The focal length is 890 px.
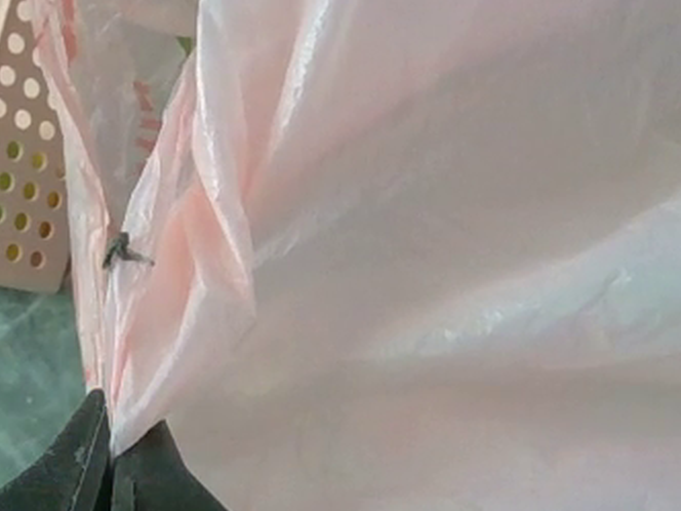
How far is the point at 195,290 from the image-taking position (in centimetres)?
12.4

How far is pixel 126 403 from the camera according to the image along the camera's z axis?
0.383 ft

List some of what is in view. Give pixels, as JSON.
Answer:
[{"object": "bag", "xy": [602, 222]}]

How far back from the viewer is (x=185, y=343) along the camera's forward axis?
12.1 centimetres

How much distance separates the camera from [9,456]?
422 millimetres

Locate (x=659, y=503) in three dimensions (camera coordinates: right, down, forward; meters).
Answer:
(0.068, 0.055, 0.210)

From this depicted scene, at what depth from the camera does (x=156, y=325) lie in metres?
0.121

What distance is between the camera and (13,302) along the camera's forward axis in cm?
44.6

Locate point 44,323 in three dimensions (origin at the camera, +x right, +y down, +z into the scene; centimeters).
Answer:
(-14.9, 3.4, 43.0)

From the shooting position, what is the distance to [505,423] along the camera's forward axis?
211mm

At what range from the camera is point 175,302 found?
0.123m
